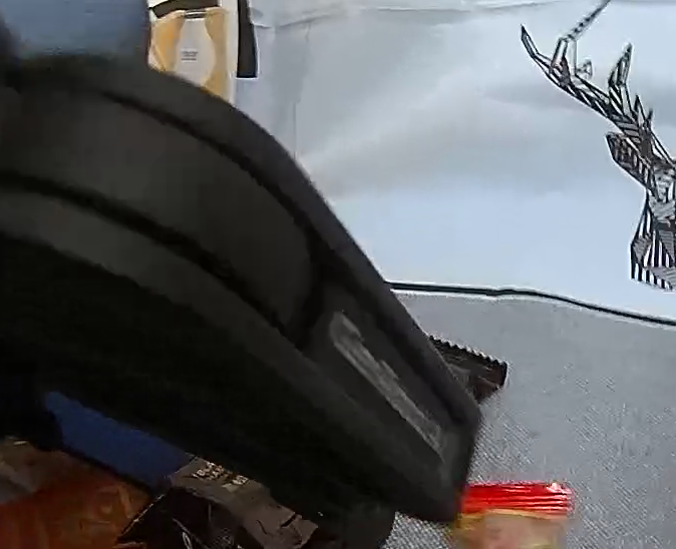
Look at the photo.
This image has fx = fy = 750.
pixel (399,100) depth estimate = 0.413 metres
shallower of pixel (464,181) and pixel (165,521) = pixel (165,521)
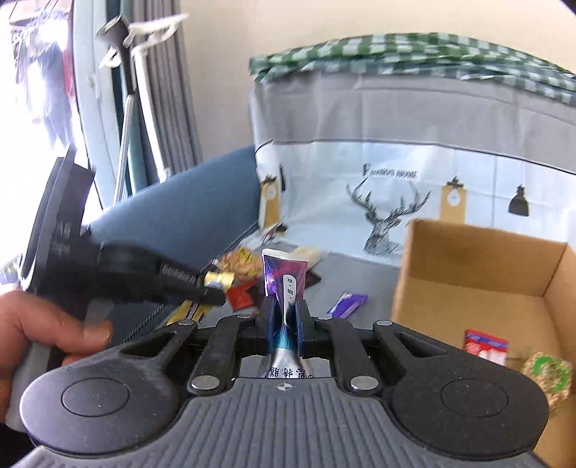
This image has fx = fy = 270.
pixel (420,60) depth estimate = 0.445 metres
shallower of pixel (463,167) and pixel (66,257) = pixel (66,257)
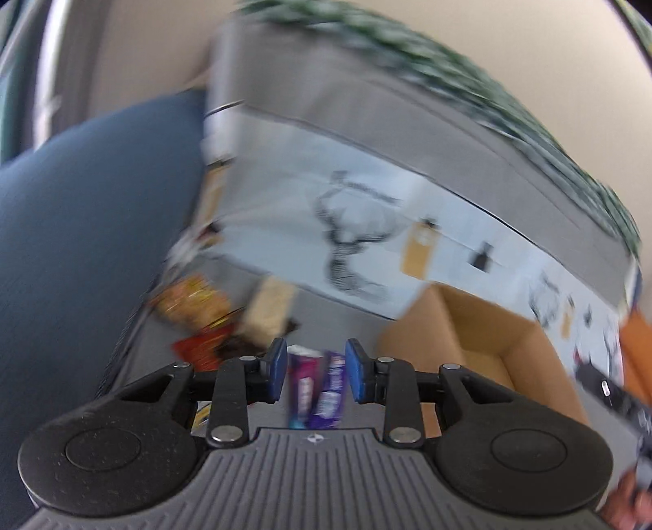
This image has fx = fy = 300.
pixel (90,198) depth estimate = 0.185 metres
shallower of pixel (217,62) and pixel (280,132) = pixel (217,62)
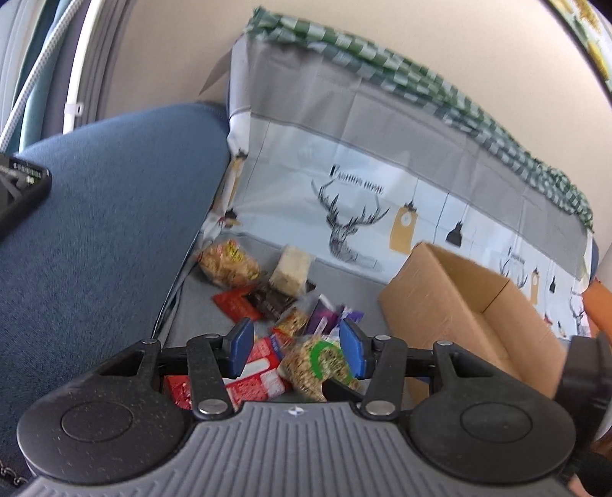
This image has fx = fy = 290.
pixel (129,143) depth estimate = 0.219 metres
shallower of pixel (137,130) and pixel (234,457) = pixel (234,457)
